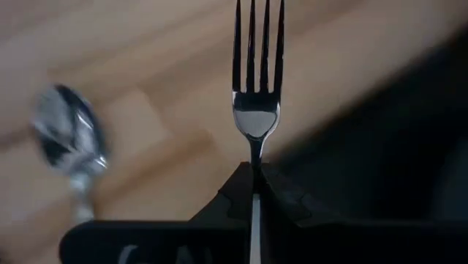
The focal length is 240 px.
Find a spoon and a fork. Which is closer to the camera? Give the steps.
Spoon: at (67, 127), depth ≈ 16.1 cm
Fork: at (256, 105), depth ≈ 10.0 cm
Depths: 10.0 < 16.1
Closer: fork
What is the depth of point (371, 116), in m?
0.199
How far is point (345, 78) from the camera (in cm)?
19.9
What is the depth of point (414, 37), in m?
0.211
